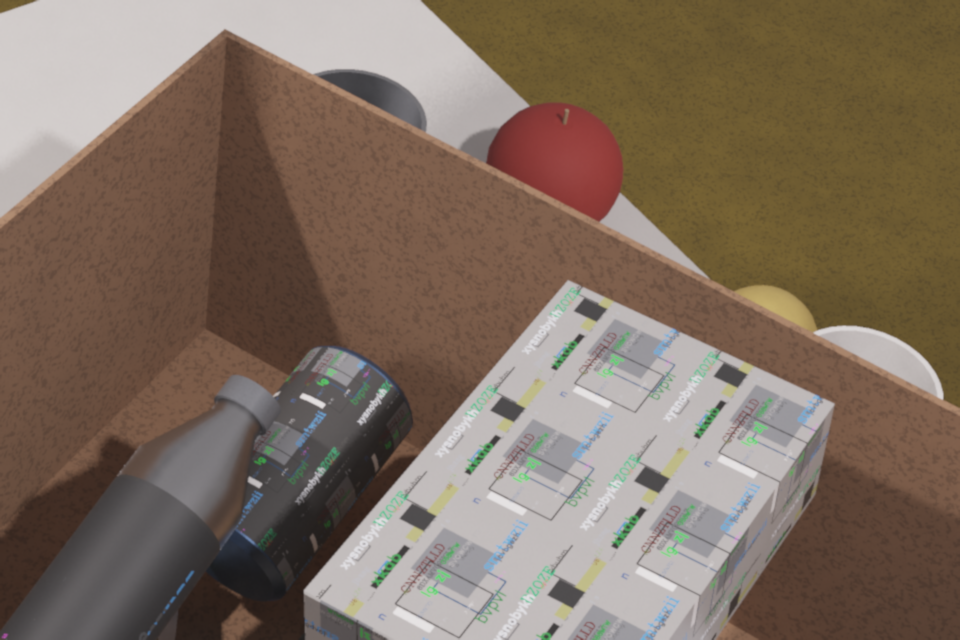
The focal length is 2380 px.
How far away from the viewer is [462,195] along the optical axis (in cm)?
117.6

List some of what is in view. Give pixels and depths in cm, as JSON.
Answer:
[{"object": "bottle", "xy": [152, 528], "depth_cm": 108.3}]

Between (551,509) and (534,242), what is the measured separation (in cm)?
19.9

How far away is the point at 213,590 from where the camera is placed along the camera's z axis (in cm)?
123.1

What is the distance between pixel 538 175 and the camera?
1.395 m

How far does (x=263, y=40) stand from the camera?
5.052 feet

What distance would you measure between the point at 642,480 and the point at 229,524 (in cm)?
20.8

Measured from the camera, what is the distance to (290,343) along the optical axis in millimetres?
1321

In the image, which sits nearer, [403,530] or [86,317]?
[403,530]

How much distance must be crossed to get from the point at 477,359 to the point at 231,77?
0.635 feet

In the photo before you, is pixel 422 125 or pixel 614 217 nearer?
pixel 422 125

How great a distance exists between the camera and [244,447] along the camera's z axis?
1.125 metres

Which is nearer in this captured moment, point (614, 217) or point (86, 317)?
point (86, 317)

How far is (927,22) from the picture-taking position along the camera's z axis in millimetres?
3074

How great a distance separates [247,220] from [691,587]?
0.398 meters

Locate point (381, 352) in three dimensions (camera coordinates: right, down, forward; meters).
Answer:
(-0.053, 0.018, 1.283)

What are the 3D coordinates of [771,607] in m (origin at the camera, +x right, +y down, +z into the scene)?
(0.151, 0.149, 1.236)

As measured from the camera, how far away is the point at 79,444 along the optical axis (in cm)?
127.8
